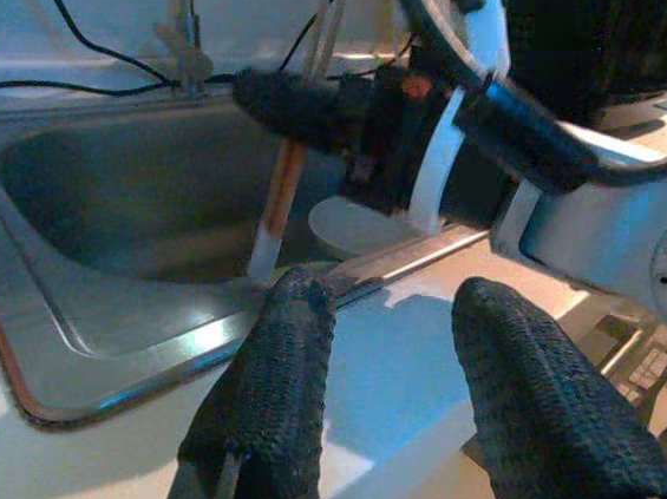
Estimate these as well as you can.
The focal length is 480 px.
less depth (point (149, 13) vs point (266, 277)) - Point (266, 277).
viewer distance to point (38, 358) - 177 millimeters.
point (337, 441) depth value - 160 millimeters.
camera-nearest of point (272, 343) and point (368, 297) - Point (272, 343).
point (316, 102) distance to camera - 172 millimeters.
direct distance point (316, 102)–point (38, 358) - 138 millimeters.
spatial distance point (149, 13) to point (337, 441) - 491 millimeters.
